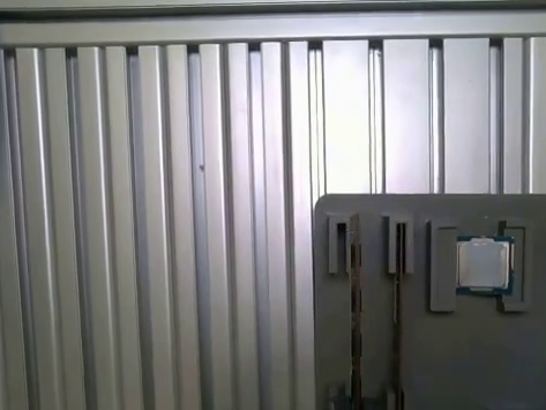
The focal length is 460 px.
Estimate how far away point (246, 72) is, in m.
0.294
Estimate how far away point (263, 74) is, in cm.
29.4
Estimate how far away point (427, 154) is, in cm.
29.8
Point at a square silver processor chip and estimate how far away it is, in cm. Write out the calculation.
Pixel: (485, 258)
Endpoints: (457, 265), (513, 265)
Size in pixels = 513 − 457 = 56 px
Physical size ≈ 3.4 cm
Depth = focal length × physical size / size in pixels = 460 × 3.4 / 56 = 27.9 cm
